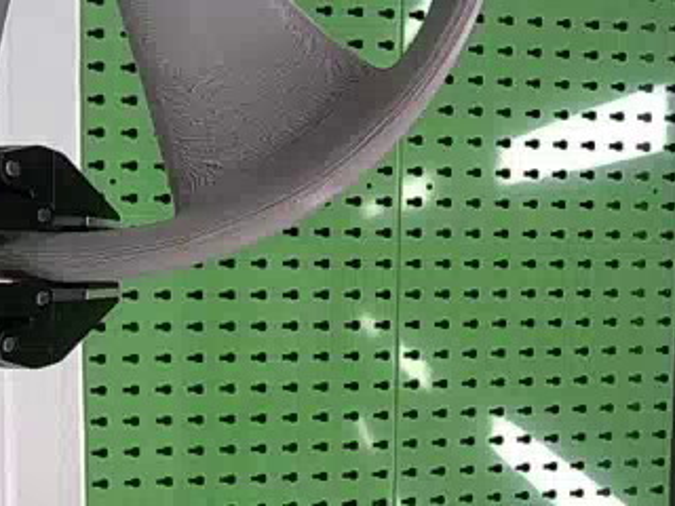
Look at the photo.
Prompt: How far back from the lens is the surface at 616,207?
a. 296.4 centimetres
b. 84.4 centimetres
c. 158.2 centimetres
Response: b

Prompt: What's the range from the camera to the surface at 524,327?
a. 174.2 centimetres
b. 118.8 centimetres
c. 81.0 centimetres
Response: c

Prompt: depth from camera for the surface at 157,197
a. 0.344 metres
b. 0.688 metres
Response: b

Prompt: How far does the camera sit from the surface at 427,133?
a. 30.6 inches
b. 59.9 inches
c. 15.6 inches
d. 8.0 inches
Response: a

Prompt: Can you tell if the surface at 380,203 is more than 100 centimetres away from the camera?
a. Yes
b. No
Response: b

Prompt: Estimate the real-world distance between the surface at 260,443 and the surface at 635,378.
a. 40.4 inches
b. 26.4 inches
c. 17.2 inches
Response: b

